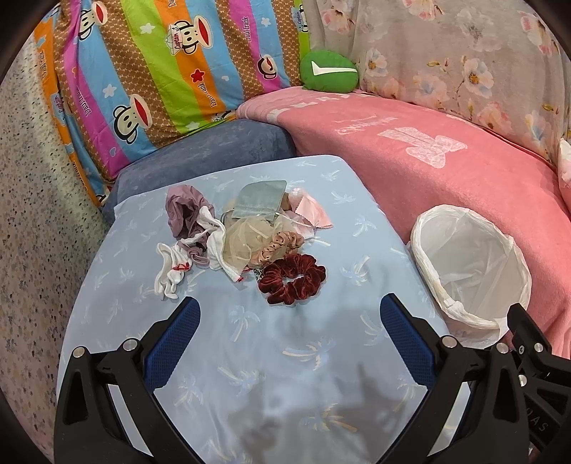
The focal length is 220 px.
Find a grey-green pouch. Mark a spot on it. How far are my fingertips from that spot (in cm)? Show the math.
Where the fingertips would meet: at (290, 290), depth ≈ 13.1 cm
Grey-green pouch: at (262, 201), depth ≈ 34.6 cm
Ahead = object depth - fingertip depth = 34.6 - 13.1 = 21.5 cm
Right of the fingertips ≈ -4.4 cm
Down from the fingertips ≈ -8.5 cm
Total distance = √(ahead² + right² + down²) = √(21.5² + (-4.4)² + (-8.5)²) = 23.5 cm
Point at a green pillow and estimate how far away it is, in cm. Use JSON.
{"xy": [328, 73], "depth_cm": 100.0}
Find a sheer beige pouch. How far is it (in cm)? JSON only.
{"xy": [243, 241], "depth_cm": 27.9}
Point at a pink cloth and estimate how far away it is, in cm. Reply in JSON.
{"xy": [312, 214], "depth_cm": 35.3}
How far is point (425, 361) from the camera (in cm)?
6.0
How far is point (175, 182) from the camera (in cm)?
63.6
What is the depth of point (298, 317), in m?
0.256
